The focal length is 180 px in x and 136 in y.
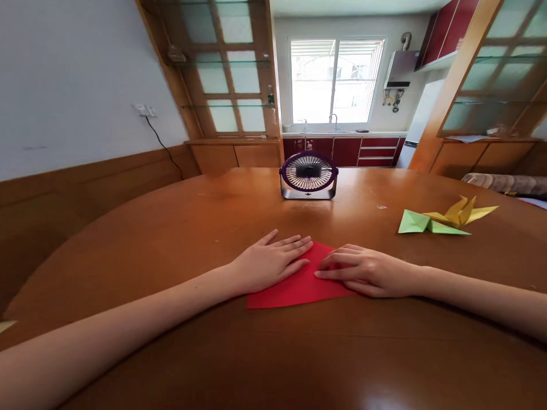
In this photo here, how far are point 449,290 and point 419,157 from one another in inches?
79.58

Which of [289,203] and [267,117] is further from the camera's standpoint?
[267,117]

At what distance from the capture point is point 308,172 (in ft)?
1.66

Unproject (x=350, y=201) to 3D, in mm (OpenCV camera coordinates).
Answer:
(232, -14, 510)

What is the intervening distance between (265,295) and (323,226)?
8.58 inches

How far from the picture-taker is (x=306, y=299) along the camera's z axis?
9.10 inches

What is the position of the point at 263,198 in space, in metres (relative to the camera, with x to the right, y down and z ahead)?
(-0.024, -0.026, 0.562)

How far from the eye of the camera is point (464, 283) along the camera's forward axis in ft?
0.59

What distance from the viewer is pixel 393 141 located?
2682 mm

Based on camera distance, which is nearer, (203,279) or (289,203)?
(203,279)

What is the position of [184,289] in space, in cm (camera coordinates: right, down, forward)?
(-10.0, 13.1, 22.8)

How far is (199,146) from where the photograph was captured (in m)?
1.85

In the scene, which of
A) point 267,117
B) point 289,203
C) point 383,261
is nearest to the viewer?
point 383,261

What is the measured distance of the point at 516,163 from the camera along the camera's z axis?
1337 mm

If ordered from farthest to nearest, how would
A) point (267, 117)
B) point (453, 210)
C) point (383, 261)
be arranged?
1. point (267, 117)
2. point (453, 210)
3. point (383, 261)

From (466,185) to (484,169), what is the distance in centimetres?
145.2

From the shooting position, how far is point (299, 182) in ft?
1.70

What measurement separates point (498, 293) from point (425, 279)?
67 millimetres

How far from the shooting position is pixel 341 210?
455mm

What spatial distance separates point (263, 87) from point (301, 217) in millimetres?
1771

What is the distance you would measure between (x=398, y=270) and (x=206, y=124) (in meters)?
2.25

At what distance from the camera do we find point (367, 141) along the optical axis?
291.3cm
